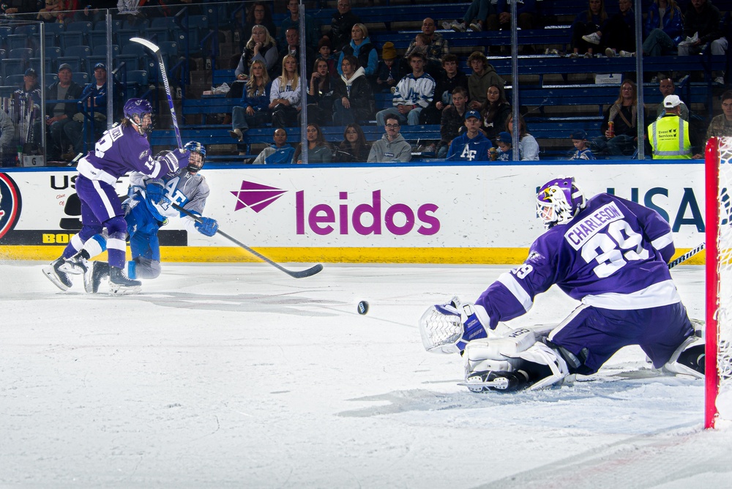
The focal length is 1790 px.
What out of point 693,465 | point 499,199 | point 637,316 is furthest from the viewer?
point 499,199

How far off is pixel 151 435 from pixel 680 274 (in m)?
9.47

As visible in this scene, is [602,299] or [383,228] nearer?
[602,299]

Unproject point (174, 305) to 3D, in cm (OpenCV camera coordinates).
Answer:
(-137, 44, 1283)

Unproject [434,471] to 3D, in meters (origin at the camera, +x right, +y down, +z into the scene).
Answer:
(0.21, 0.68, 5.38)

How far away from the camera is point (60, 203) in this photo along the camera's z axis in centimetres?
1886

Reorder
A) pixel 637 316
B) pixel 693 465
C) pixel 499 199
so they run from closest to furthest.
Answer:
1. pixel 693 465
2. pixel 637 316
3. pixel 499 199

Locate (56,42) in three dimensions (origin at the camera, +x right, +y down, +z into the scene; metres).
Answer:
(-3.22, -2.11, 18.69)

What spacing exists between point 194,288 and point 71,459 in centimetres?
914

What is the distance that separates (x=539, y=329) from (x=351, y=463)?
87.9 inches

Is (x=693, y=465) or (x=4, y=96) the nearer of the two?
(x=693, y=465)

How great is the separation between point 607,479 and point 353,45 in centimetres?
1301

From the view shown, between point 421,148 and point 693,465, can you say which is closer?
point 693,465

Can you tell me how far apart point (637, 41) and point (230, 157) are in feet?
14.2

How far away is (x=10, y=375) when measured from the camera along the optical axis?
26.9 feet

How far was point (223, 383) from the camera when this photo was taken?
7828 millimetres

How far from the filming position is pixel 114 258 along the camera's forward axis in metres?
14.2

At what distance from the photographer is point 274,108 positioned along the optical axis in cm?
1800

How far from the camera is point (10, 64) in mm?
18719

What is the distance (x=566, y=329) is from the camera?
7.25 meters

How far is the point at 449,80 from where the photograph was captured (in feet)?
57.0

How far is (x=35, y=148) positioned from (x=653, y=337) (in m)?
12.6

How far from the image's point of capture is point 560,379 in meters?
7.16
